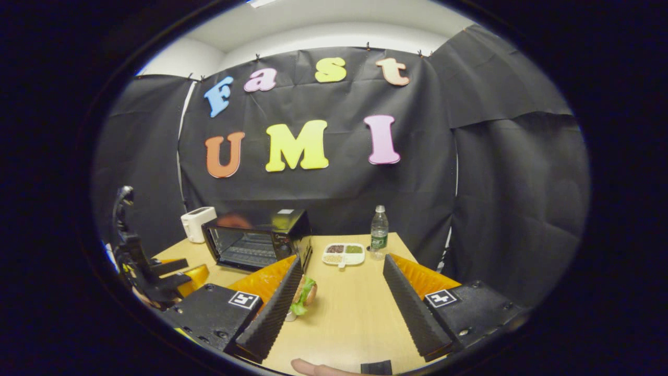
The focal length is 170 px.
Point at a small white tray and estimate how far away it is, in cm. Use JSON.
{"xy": [351, 259], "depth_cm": 58.1}
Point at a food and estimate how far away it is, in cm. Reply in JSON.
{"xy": [307, 289], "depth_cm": 30.5}
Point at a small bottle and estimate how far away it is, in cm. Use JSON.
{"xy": [379, 222], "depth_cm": 56.8}
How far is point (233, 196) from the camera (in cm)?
91.8
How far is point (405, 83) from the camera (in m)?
0.733
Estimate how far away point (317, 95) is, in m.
0.806
